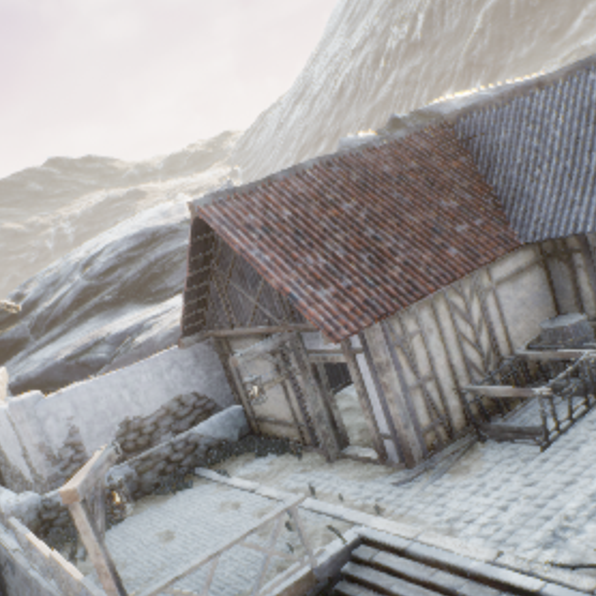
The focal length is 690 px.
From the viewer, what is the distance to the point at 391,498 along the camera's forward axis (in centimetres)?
1202

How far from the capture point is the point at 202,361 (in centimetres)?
1719

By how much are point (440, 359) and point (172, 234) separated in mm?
20541

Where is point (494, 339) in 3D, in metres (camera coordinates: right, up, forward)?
(3.93, -0.90, 14.28)

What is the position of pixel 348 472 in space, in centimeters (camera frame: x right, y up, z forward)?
(96, -353, 1363)

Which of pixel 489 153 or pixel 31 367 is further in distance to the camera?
pixel 31 367

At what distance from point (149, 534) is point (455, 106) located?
86.2 feet

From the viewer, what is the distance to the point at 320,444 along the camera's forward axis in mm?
14994

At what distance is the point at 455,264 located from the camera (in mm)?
13865

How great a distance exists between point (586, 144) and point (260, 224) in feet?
22.1

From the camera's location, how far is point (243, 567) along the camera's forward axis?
1124cm

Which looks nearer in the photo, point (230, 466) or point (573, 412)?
point (573, 412)

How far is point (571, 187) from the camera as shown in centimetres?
1435

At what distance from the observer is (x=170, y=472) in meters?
16.2

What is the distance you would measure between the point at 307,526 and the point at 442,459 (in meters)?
2.80

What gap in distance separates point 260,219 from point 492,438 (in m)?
6.08

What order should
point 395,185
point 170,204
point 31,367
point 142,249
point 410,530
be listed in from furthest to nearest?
point 170,204
point 142,249
point 31,367
point 395,185
point 410,530

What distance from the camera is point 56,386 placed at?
24.4 meters

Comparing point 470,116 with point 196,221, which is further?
point 470,116

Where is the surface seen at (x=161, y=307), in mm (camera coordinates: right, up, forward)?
(-5305, -434, 26036)

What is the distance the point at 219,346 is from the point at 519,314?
6938 millimetres

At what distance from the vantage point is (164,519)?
559 inches

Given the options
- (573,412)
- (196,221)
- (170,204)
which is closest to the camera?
(573,412)
